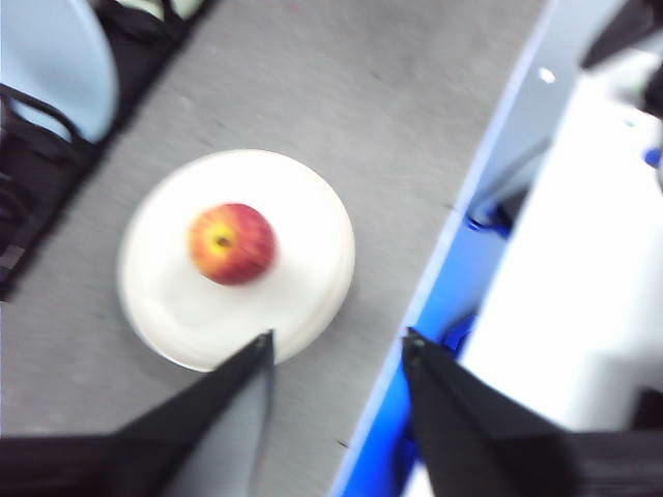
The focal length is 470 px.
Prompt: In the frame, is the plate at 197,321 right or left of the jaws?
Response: left

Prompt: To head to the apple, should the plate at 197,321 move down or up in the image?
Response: up

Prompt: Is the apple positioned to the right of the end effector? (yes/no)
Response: no

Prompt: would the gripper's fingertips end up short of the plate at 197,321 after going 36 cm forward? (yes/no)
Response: no

